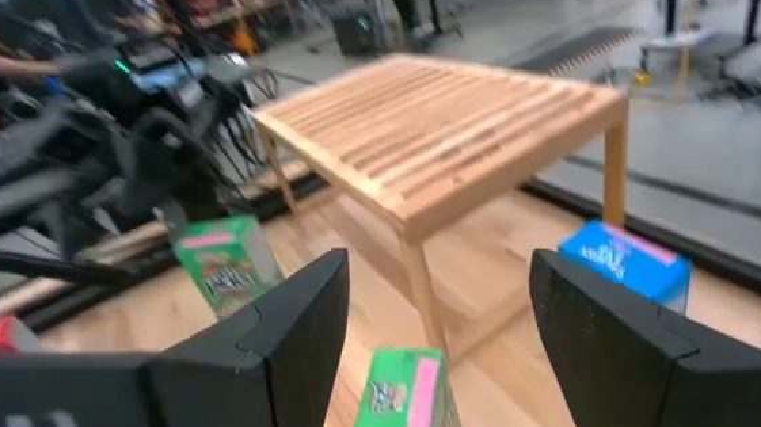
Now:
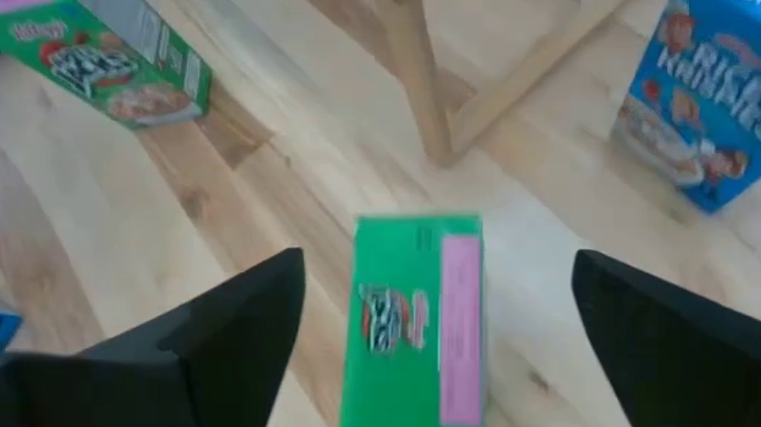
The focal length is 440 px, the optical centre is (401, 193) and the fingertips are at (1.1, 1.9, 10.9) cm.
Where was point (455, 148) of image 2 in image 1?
[452, 357]
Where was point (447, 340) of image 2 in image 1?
[414, 408]
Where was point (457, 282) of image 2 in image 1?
[424, 380]
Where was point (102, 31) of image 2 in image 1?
[245, 261]
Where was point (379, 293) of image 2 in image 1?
[380, 384]
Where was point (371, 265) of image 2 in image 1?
[377, 370]
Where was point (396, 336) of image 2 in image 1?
[387, 405]
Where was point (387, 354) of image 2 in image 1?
[380, 414]
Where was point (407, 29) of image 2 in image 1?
[417, 264]
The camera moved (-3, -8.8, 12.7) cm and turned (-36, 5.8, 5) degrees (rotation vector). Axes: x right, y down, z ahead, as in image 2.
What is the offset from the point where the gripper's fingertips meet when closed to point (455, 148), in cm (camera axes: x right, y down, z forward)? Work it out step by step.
Match in image 1: (452, 357)
Lens distortion: small
Without the rotation = (452, 357) rotated by (36, -5.8, -5) degrees = (406, 67)
Disparity in y = 67 - 148 = -81 px
Pixels from centre = 67 - 193 = -126 px
Depth = (focal length * move down - pixels from centre * move ahead) / disparity = (440 * (-8.8) - (-126) * 12.7) / (-81) = (-3872 - (-1600.2)) / (-81) = -2271.8 / (-81) = 28.0 cm
Right of the camera = (x - centre x) * depth / focal length = (455 - 401) * 28.0 / 440 = 3.4 cm
Down from the camera = (y - centre y) * depth / focal length = (148 - 193) * 28.0 / 440 = -2.9 cm
From the fingertips = (right, down, depth) - fingertips = (3.4, -2.9, 28.0) - (1.1, 1.9, 10.9) = (2.3, -4.8, 17.1) cm
Would the fingertips close on that exact spot? no
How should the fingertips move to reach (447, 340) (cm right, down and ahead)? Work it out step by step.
Match in image 1: (414, 408)
Lens distortion: small
Without the rotation = (414, 408) rotated by (36, -5.8, -5) degrees = (374, 116)
Disparity in y = 116 - 340 = -224 px
Pixels from centre = 116 - 193 = -77 px
Depth = (focal length * move down - pixels from centre * move ahead) / disparity = (440 * (-8.8) - (-77) * 12.7) / (-224) = (-3872 - (-977.9)) / (-224) = -2894.1 / (-224) = 12.9 cm
Right of the camera = (x - centre x) * depth / focal length = (447 - 401) * 12.9 / 440 = 1.3 cm
Down from the camera = (y - centre y) * depth / focal length = (340 - 193) * 12.9 / 440 = 4.3 cm
From the fingertips = (right, down, depth) - fingertips = (1.3, 4.3, 12.9) - (1.1, 1.9, 10.9) = (0.2, 2.4, 2.0) cm
Would the fingertips close on that exact spot? no
